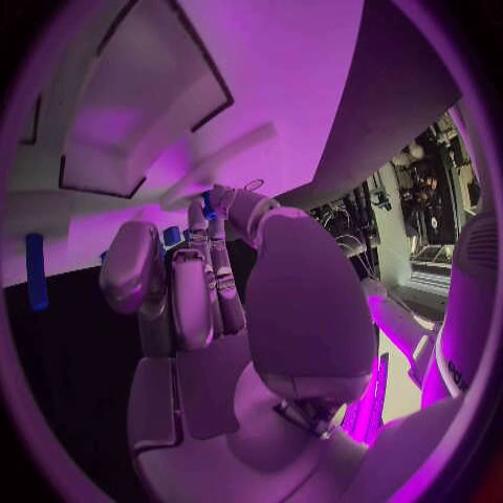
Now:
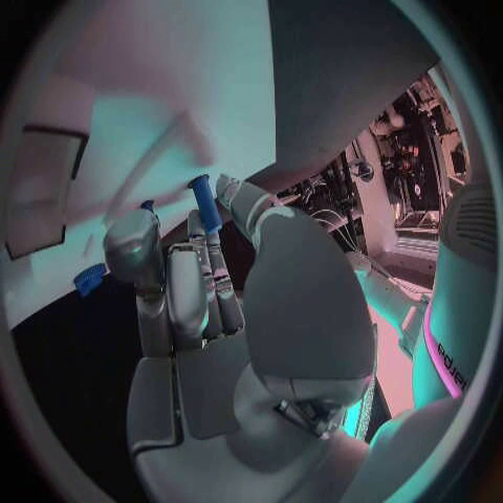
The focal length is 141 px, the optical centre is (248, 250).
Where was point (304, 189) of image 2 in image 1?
[323, 213]
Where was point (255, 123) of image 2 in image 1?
[307, 145]
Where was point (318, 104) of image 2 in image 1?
[354, 136]
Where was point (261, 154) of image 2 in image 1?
[298, 175]
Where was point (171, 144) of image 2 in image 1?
[246, 146]
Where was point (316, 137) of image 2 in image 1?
[347, 164]
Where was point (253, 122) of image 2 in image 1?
[306, 144]
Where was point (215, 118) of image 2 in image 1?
[282, 135]
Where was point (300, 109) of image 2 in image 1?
[341, 139]
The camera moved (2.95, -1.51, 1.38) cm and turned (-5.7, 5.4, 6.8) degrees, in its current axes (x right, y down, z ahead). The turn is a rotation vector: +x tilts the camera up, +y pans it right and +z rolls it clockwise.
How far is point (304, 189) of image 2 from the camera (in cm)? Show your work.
Same point in image 1: (323, 213)
Lens distortion: too large to triangulate
Depth by eye: about 137.3 cm
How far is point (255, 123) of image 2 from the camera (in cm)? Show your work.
Same point in image 1: (307, 145)
Lens distortion: too large to triangulate
Depth by eye: about 9.5 cm
